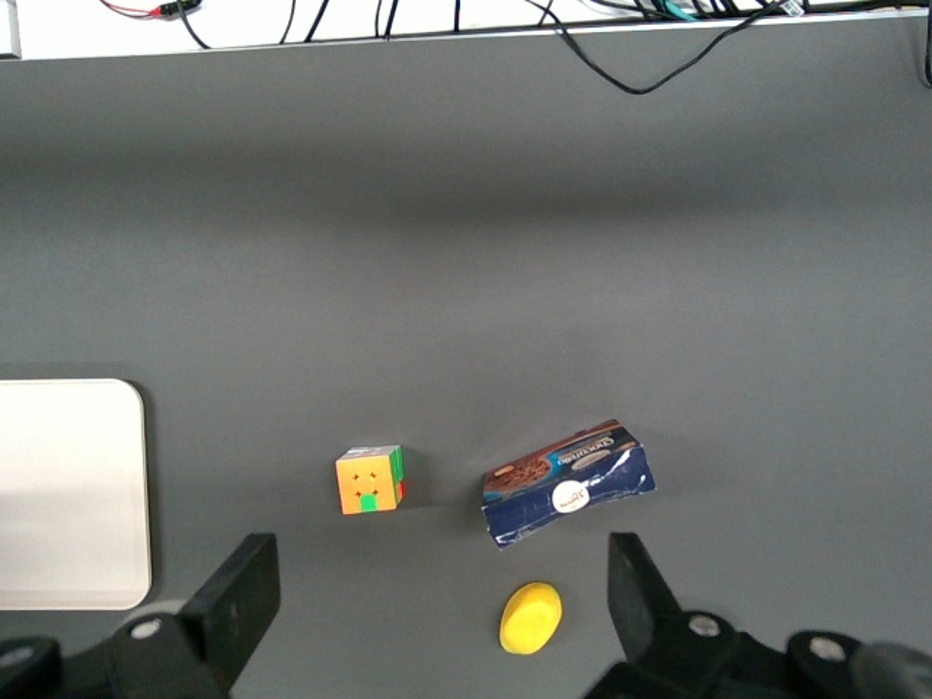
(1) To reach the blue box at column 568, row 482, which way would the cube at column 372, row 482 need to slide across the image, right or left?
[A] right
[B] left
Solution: A
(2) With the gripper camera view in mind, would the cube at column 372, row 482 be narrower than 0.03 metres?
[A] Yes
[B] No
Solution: B
